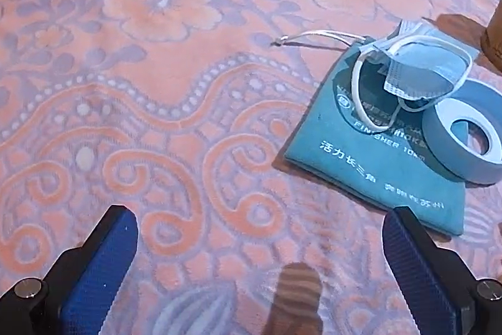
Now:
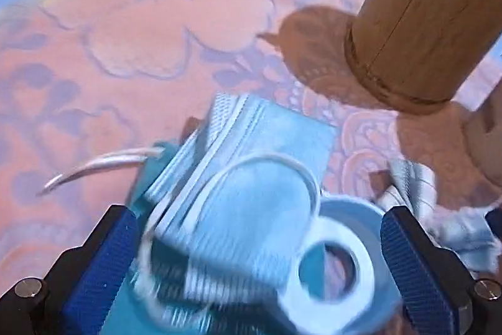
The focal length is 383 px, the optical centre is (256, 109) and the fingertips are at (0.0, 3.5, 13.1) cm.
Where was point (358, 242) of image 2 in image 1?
[490, 126]
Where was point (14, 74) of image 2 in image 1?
out of view
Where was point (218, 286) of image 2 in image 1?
[403, 101]
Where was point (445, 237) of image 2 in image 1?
out of view
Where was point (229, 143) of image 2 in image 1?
[414, 34]
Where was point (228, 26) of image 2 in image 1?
[403, 7]
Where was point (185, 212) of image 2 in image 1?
[389, 48]
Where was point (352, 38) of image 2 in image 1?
[487, 34]
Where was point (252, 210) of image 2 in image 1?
[430, 56]
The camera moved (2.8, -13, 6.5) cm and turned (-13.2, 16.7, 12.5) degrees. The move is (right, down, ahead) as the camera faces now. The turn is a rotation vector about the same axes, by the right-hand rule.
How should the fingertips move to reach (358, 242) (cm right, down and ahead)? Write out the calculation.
Match in image 1: (490, 126)
Lens distortion: large, but it has little effect on this depth
With the camera's turn undone = (490, 126) rotated by (13.2, -16.7, -12.5) degrees = (351, 5)
Disparity in y = 5 - 242 = -237 px
Pixels from centre = 5 - 109 = -104 px
Depth = (focal length * move down - pixels from centre * move ahead) / disparity = (383 * (-13) - (-104) * 6.5) / (-237) = (-4979 - (-676)) / (-237) = -4303 / (-237) = 18.2 cm
Right of the camera ≈ 5.2 cm
Down from the camera ≈ 6.8 cm
From the fingertips = (right, down, depth) - fingertips = (5.2, 6.8, 18.2) - (0.0, 3.5, 13.1) = (5.2, 3.3, 5.1) cm
Between the fingers? no
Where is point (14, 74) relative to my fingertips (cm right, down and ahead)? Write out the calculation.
Match in image 1: out of view, so can't triangulate
Depth ≈ 19.2 cm
Right of the camera ≈ -14.2 cm
Down from the camera ≈ -2.0 cm
From the fingertips = (right, down, depth) - fingertips = (-14.2, -2.0, 19.2) - (0.0, 3.5, 13.1) = (-14.2, -5.5, 6.1) cm
Between the fingers? no
